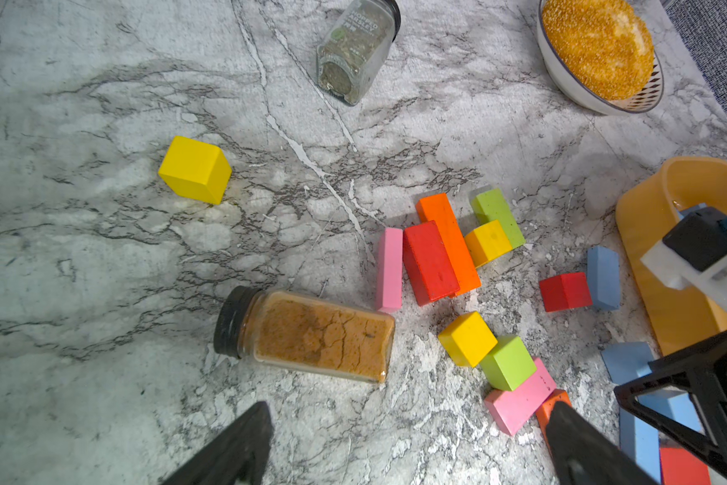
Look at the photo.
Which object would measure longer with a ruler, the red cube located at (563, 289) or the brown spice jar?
brown spice jar

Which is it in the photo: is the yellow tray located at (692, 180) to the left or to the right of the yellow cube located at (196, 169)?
right

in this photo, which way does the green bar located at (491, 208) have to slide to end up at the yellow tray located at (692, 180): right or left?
right

